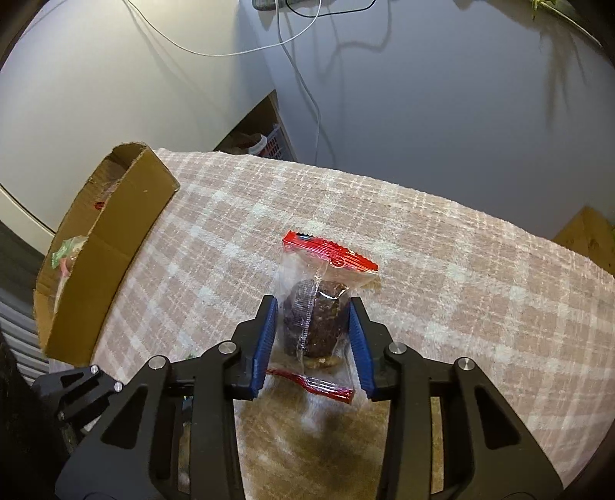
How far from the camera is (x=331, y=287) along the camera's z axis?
0.351ft

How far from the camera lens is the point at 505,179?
44.2 centimetres

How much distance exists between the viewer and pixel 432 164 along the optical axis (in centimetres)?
55.6

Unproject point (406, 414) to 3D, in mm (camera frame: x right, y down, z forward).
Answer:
(25, 44, 46)

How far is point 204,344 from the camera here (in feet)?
0.46

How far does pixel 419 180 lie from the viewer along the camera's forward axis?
2.075ft

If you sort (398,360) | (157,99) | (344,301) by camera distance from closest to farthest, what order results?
(398,360)
(344,301)
(157,99)

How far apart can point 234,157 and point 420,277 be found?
207 mm

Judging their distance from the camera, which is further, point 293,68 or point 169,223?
point 293,68

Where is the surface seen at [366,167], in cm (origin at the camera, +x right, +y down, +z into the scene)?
(18.0, -24.2, 70.8)

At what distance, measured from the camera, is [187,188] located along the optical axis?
22.5cm

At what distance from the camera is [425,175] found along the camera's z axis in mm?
605

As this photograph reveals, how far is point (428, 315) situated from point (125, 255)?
0.27 meters

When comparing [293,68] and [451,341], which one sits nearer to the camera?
[451,341]

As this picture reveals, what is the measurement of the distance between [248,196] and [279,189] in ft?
0.09

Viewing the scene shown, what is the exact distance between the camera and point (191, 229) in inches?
7.59

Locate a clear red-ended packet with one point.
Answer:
(315, 308)

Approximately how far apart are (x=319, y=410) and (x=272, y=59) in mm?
704
